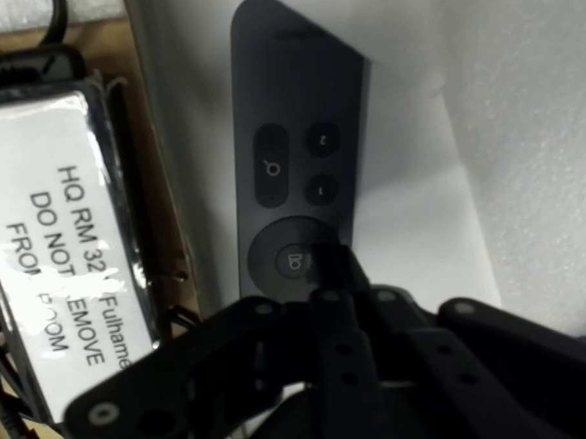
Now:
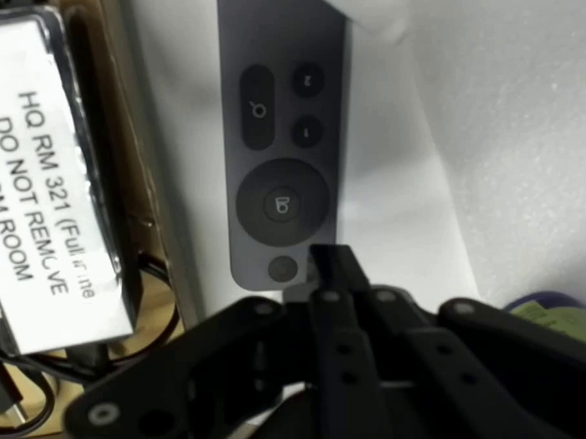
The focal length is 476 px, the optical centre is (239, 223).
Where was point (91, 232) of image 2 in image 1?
[129, 303]
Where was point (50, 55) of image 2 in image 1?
[91, 130]
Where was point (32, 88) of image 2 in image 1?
[72, 163]
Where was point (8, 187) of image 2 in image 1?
[45, 260]
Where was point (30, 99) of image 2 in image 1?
[69, 173]
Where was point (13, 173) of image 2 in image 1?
[50, 246]
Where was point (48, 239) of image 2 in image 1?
[85, 311]
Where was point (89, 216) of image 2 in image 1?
[127, 288]
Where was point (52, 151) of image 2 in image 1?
[91, 224]
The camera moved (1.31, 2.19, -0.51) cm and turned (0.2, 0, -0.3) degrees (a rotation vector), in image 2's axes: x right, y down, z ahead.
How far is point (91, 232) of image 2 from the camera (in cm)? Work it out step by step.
Match in image 1: (129, 303)
Lens distortion: small
Without the rotation = (129, 303) rotated by (-0.2, 0, 0.3) degrees = (129, 304)
Parallax in y = 304 − 232 = 72 px
Pixels from centre = 304 − 223 = 81 px
Depth = (focal length × move down − pixels from centre × move ahead) ÷ parallax = (476 × 2.19 − 81 × (-0.51)) ÷ 72 = (1042.44 − (-41.31)) ÷ 72 = 1083.75 ÷ 72 = 15.1 cm
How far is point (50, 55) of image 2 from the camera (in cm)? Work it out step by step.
Match in image 1: (91, 130)
Lens distortion: small
Without the rotation = (91, 130) rotated by (-0.2, 0, 0.3) degrees = (92, 131)
Parallax in y = 131 − 55 = 76 px
Pixels from centre = 131 − 223 = -92 px
Depth = (focal length × move down − pixels from centre × move ahead) ÷ parallax = (476 × 2.19 − (-92) × (-0.51)) ÷ 76 = (1042.44 − 46.92) ÷ 76 = 995.52 ÷ 76 = 13.1 cm
